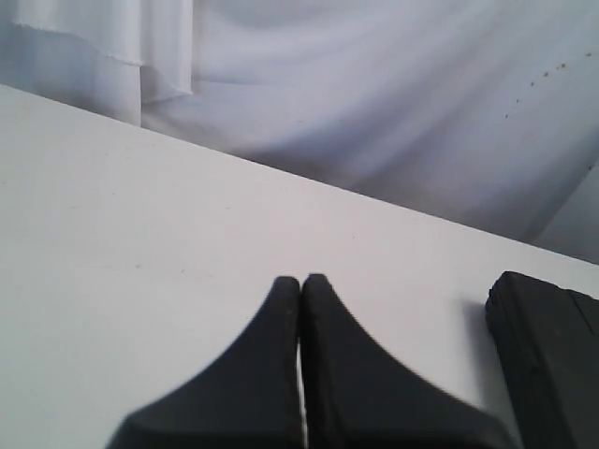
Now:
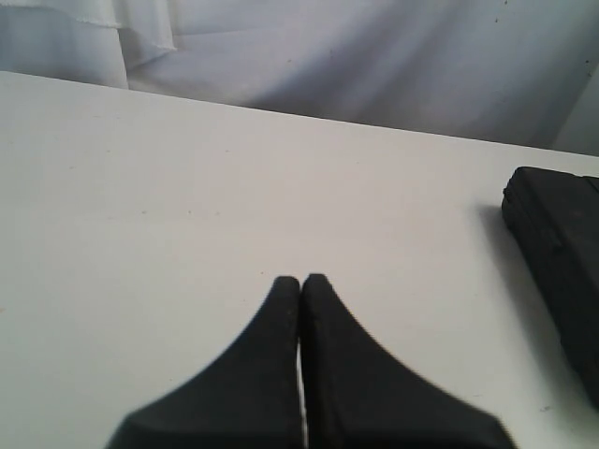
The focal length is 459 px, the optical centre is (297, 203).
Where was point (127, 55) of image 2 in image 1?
[145, 92]
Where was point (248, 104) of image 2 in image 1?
[253, 157]
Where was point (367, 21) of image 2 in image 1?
[379, 97]
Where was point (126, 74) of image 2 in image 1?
[141, 111]
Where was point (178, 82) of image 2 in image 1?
[189, 124]
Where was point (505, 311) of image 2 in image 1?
hidden
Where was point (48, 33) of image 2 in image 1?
[72, 60]
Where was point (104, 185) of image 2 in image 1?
[99, 229]
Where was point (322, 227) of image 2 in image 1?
hidden
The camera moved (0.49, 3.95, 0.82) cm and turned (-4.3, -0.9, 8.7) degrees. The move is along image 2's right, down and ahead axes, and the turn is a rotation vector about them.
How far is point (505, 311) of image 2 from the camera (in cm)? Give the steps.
In image 1: hidden, so can't triangulate
Depth by eye ≈ 38.8 cm
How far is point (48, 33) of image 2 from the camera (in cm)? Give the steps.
In image 1: (72, 60)
Lens distortion: small
Without the rotation = (72, 60) rotated by (4.3, 0.9, -8.7) degrees = (54, 59)
Shift in y = 59 − 33 = 26 px
Pixels from centre = 59 − 203 = -144 px
Depth = (focal length × move down − pixels from centre × move ahead) ÷ shift = (459 × 3.95 − (-144) × 0.82) ÷ 26 = (1813.05 − (-118.08)) ÷ 26 = 1931.13 ÷ 26 = 74.3 cm
